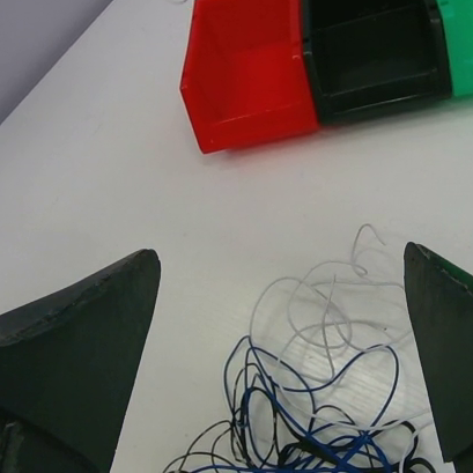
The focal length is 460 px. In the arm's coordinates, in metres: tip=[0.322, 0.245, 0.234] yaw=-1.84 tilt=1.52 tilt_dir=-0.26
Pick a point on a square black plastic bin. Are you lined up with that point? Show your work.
Square black plastic bin: at (371, 22)
Going straight down, the gripper lands at: (383, 403)
Error right in the picture ≈ 0.040 m (measured parallel to the ground, though from here the point appears left of the landing spot)
Error up in the picture ≈ 0.393 m
Picture right, in the arm's axes = (cos(yaw), sin(yaw)) = (cos(-1.84), sin(-1.84)) = (-0.266, -0.964)
Picture up, in the arm's axes = (-sin(yaw), cos(yaw)) = (0.964, -0.266)
Move = error right × picture right + error up × picture up = 0.040 × (-0.266, -0.964) + 0.393 × (0.964, -0.266) = (0.368, -0.143) m
New position = tip + move = (0.322, 0.245) + (0.368, -0.143) = (0.690, 0.102) m
Length of the move = √(0.368² + (-0.143)²) = 0.395 m
Lined up (within 0.02 m)? 0.395 ≥ 0.02, so no
